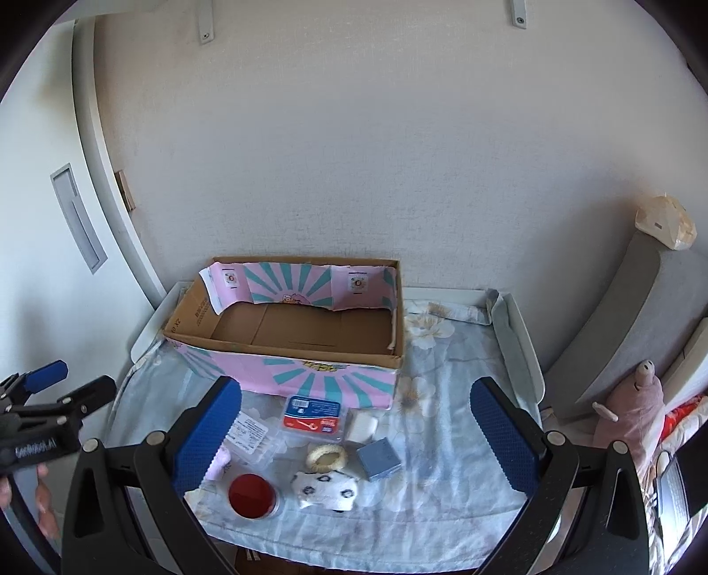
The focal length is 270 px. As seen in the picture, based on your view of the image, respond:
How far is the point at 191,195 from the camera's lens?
32.7 centimetres

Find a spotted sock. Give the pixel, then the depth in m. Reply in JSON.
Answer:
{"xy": [327, 487], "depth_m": 0.216}

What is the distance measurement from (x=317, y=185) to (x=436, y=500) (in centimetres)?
39.1

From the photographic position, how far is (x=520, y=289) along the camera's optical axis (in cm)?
38.5

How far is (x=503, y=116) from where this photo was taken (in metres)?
0.22

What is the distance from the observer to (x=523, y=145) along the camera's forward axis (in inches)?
9.38

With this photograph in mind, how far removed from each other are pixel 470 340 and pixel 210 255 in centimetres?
43.4

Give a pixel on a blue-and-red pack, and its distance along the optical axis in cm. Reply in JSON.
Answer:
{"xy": [316, 418], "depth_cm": 28.4}

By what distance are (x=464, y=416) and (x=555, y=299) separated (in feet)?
0.91

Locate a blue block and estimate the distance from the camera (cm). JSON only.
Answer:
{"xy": [378, 458], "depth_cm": 24.0}

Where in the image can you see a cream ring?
(327,456)

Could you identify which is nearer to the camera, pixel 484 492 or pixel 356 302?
pixel 484 492

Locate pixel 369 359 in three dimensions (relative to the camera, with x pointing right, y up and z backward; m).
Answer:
(0.015, -0.055, -0.254)

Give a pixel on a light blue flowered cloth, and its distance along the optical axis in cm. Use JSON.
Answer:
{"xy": [447, 447], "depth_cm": 26.7}

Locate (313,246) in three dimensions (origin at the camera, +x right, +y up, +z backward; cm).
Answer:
(-5.9, 7.8, -37.9)

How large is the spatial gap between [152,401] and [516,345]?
0.55 meters

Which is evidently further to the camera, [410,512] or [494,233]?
[494,233]

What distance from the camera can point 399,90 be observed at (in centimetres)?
22.4

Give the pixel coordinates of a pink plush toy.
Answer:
(629, 416)

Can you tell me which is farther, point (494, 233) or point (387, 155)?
point (494, 233)

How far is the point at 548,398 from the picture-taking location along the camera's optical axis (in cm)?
46.4

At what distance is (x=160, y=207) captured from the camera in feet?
1.11

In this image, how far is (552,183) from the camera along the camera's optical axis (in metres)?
0.26
